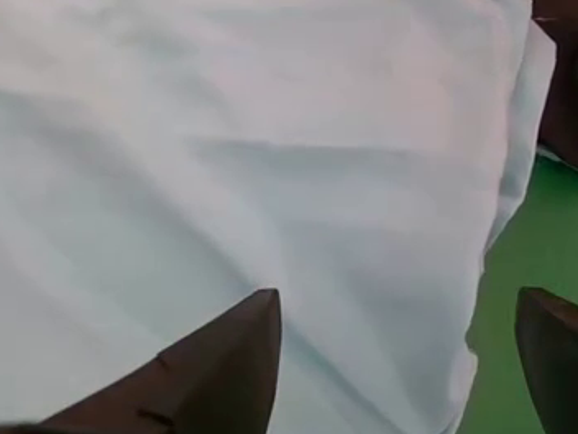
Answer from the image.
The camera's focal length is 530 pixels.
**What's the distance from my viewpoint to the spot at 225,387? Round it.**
The spot at 225,387 sits about 0.07 m away.

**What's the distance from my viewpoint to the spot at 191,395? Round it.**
The spot at 191,395 sits about 0.06 m away.

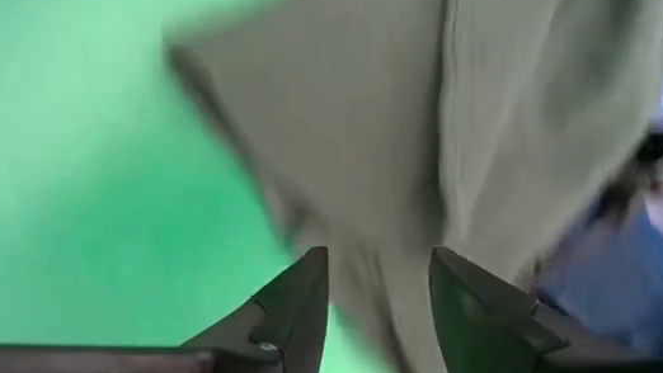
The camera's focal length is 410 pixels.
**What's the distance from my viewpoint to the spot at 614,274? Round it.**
The spot at 614,274 sits about 0.56 m away.

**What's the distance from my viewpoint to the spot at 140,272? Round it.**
The spot at 140,272 sits about 0.17 m away.

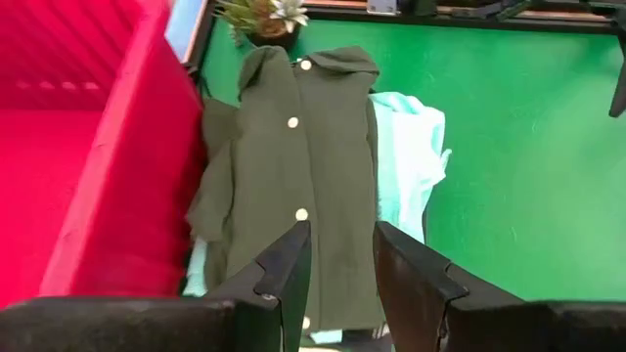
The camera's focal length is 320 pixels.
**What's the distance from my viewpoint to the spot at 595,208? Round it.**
The spot at 595,208 sits about 0.42 m away.

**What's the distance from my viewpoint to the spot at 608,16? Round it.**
The spot at 608,16 sits about 0.51 m away.

